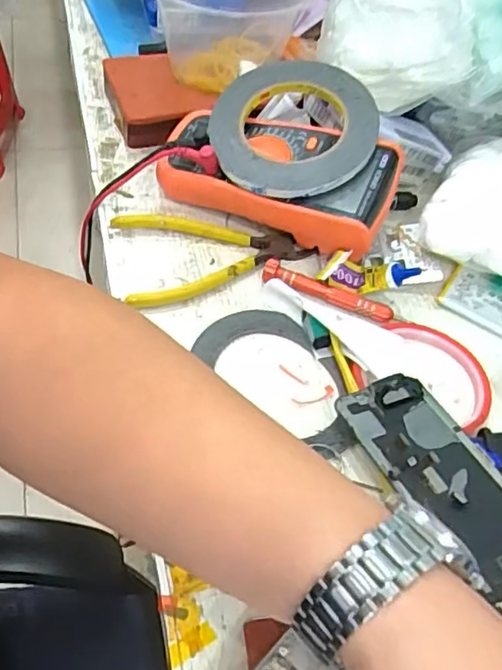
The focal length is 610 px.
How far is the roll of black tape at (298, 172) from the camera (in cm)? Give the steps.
Opposite edges: (207, 129), (379, 129)
Actual size ≈ 13.1 cm
Size in pixels = 379 - 207 = 172 px
Distance = focal length × actual size / size in pixels = 610 × 13.1 / 172 = 46.5 cm
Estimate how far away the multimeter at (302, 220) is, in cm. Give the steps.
Opposite edges: (157, 163), (389, 213)
Actual size ≈ 18.5 cm
Size in pixels = √((389 - 157)² + (213 - 163)²) = 237 px
Distance = focal length × actual size / size in pixels = 610 × 18.5 / 237 = 47.6 cm
